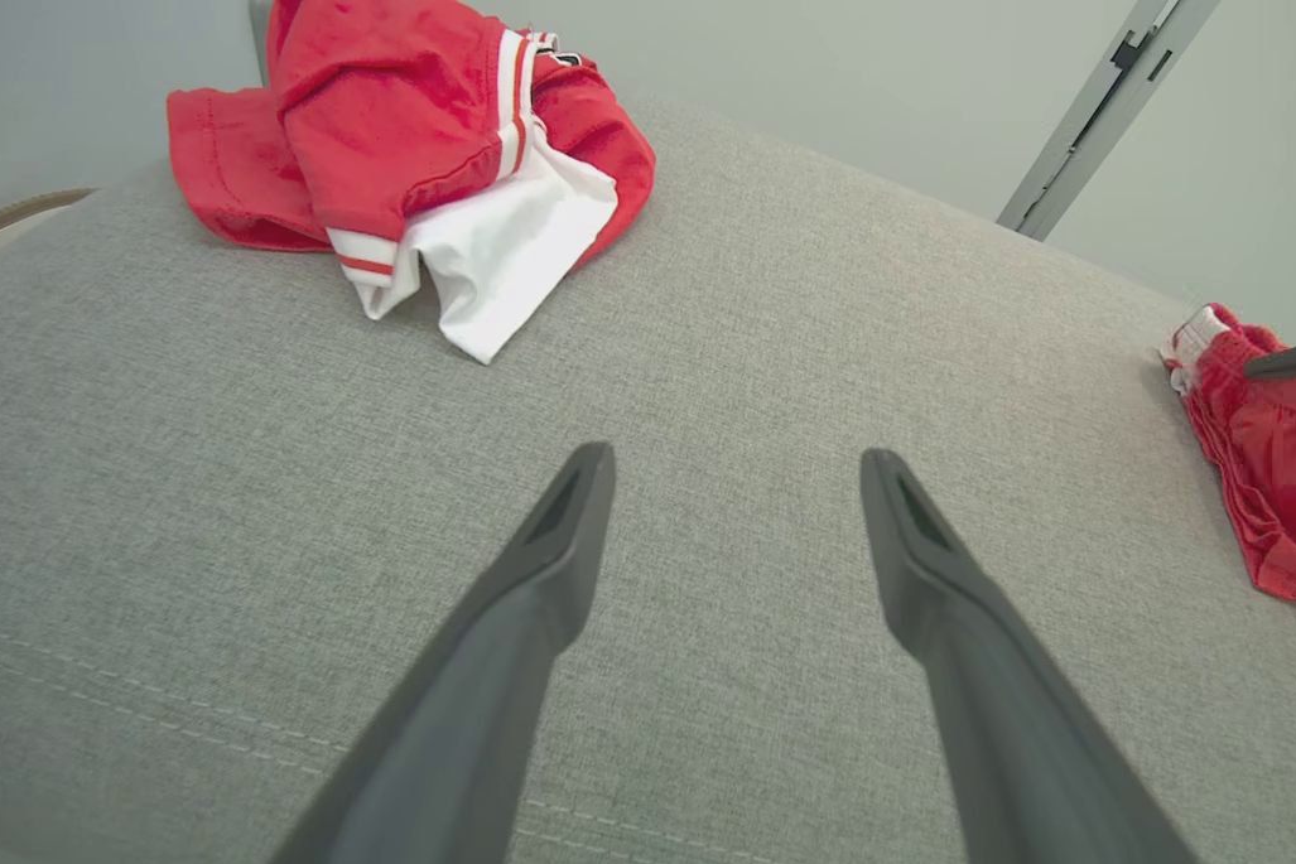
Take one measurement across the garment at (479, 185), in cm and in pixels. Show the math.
Real size ≈ 15.2 cm
Opposite edges: (269, 71), (598, 250)
Apparent size = √((598 - 269)² + (250 - 71)²) = 375 px
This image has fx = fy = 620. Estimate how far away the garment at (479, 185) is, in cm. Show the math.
Depth = focal length · real size / apparent size = 620 · 15.2 / 375 = 25.1 cm
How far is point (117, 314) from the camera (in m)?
0.203
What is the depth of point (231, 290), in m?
0.219
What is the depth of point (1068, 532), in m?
0.256
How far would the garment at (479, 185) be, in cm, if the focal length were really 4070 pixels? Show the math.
Depth = focal length · real size / apparent size = 4070 · 15.2 / 375 = 165.0 cm
